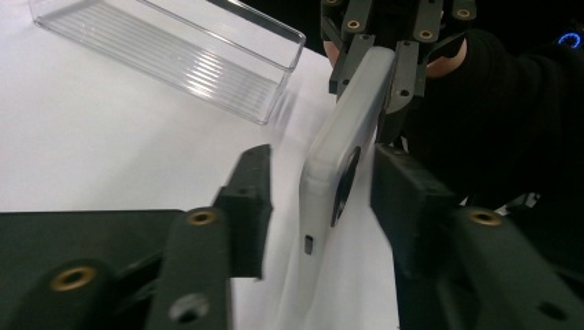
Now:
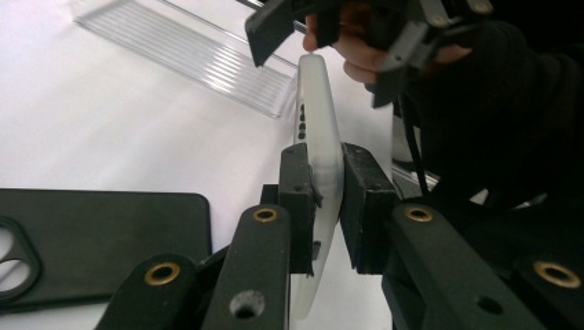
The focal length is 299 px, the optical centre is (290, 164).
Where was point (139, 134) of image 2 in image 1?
[108, 143]
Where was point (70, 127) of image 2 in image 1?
[24, 137]
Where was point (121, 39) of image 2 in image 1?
[90, 41]
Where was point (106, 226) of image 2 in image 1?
[63, 252]
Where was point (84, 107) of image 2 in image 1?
[42, 115]
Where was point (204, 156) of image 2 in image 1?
[183, 166]
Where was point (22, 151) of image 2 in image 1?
out of view
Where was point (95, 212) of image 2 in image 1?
[49, 236]
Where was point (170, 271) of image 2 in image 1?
on the gripper
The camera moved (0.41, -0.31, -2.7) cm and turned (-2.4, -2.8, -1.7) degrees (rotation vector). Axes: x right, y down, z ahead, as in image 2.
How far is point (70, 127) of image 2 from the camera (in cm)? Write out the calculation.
Same point in image 1: (24, 137)
Lens distortion: small
Without the rotation = (24, 137) rotated by (2.4, 2.8, 1.7) degrees = (49, 118)
Parallax in x = 49 - 70 = -21 px
Pixels from centre = 49 - 290 = -241 px
Depth = (focal length × move right - pixels from centre × move ahead) / parallax = (299 × 0.41 - (-241) × (-2.7)) / (-21) = (122.59 - 650.7) / (-21) = -528.11 / (-21) = 25.1 cm
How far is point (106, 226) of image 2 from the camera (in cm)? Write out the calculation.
Same point in image 1: (63, 252)
Lens distortion: small
Without the rotation = (63, 252) rotated by (2.4, 2.8, 1.7) degrees = (85, 230)
Parallax in x = 85 - 106 = -21 px
Pixels from centre = 85 - 290 = -205 px
Depth = (focal length × move right - pixels from centre × move ahead) / parallax = (299 × 0.41 - (-205) × (-2.7)) / (-21) = (122.59 - 553.5) / (-21) = -430.91 / (-21) = 20.5 cm
